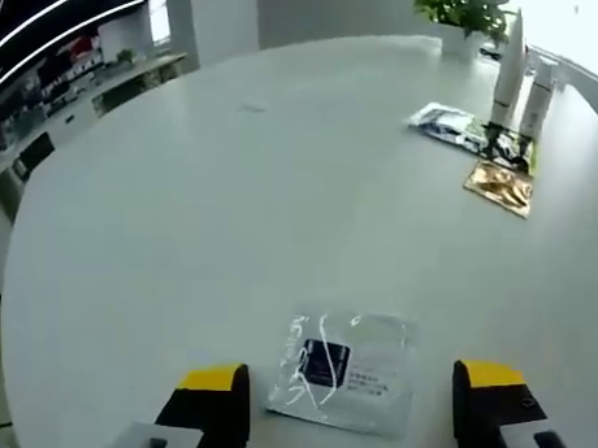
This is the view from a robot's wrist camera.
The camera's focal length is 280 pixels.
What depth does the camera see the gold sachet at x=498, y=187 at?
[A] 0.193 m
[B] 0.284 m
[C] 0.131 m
[A] 0.193 m
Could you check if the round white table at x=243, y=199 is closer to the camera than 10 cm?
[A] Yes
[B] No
[B] No
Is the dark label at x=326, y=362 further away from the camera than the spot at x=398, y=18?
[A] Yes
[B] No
[B] No
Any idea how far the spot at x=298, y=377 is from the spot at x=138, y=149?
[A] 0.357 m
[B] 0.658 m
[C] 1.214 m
[A] 0.357 m
